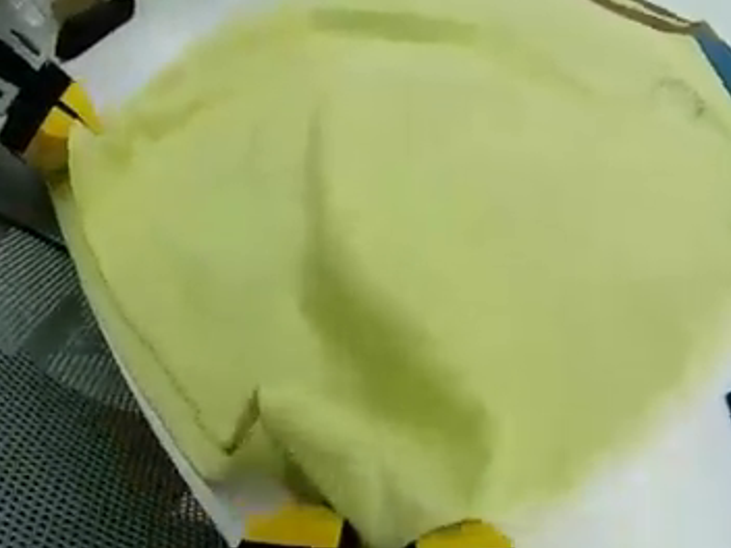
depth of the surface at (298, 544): 8.0 cm
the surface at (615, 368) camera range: 12.5 cm
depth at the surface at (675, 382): 11.9 cm
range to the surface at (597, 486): 10.8 cm
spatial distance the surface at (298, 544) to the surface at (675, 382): 12.9 cm
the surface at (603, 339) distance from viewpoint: 13.2 cm
